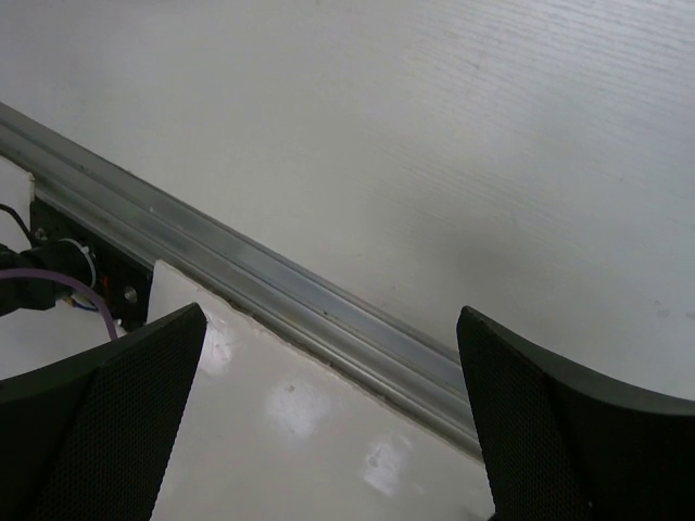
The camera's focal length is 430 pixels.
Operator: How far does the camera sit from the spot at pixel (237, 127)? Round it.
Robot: 0.36 metres
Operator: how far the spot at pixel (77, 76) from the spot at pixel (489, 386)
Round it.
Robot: 0.49 metres
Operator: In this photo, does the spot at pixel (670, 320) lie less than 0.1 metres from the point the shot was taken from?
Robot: No
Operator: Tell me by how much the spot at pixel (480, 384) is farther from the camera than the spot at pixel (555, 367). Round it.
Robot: 0.03 metres
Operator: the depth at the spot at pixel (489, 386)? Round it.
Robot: 0.12 metres
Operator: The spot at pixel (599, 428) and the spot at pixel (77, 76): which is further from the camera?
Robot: The spot at pixel (77, 76)
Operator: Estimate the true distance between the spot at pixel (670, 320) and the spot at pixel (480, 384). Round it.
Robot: 0.23 metres
